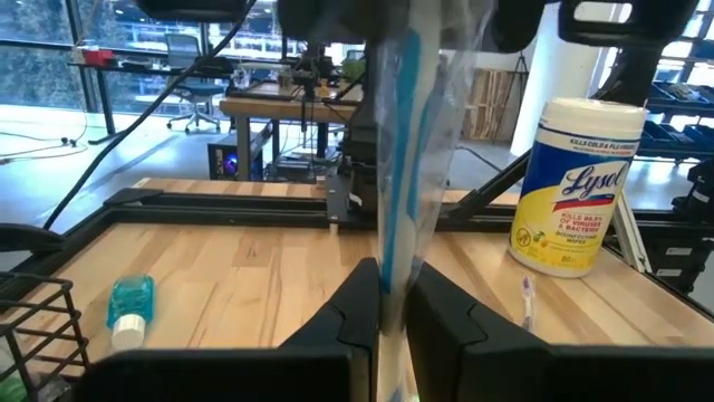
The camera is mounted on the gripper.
I'm trying to figure out if the surface at (32, 136) or the surface at (286, 269) is closer to the camera. Which?
The surface at (286, 269).
is the surface at (59, 49) closer than 300 cm to the camera
Reply YES or NO.
NO.
what depth is the surface at (425, 194) at
(in centimeters)
About 8 cm.
Out of the surface at (220, 184) and the surface at (54, 139), which is closer in?
The surface at (220, 184).
I'd like the distance from the camera to the surface at (118, 158). (in centimeters)
About 339 cm.
The surface at (118, 158) is how far from the surface at (220, 184)? (in centimeters)
About 340 cm.
